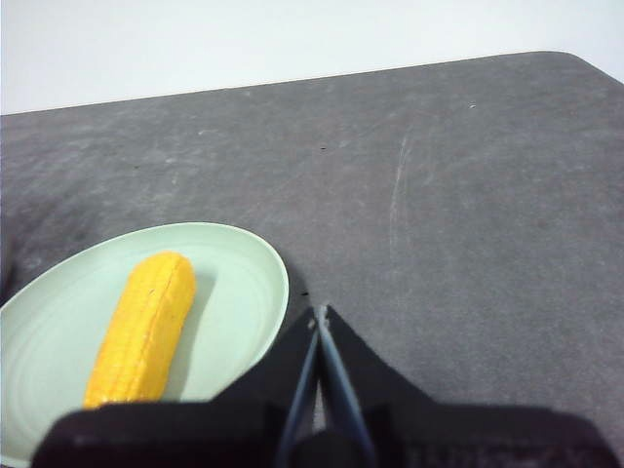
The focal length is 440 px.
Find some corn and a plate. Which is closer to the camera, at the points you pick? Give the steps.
Corn: at (137, 350), depth: about 23.8 cm
Plate: at (55, 321), depth: about 31.6 cm
Comparison: 23.8 < 31.6
Closer: corn
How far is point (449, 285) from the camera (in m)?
0.302
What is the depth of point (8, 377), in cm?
27.4
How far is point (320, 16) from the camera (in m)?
0.705
